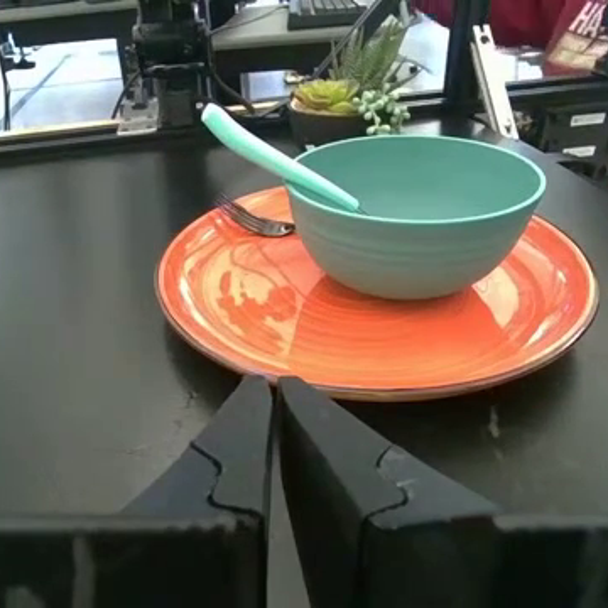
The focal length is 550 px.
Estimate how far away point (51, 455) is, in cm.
27.6
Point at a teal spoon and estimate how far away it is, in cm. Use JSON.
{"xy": [233, 135], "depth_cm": 31.0}
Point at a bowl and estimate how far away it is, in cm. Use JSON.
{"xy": [448, 191], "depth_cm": 35.5}
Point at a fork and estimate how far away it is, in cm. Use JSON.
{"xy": [267, 227], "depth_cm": 42.2}
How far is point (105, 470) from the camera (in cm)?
26.5
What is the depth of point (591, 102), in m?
0.712
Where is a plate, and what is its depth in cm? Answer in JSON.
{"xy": [260, 311], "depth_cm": 34.1}
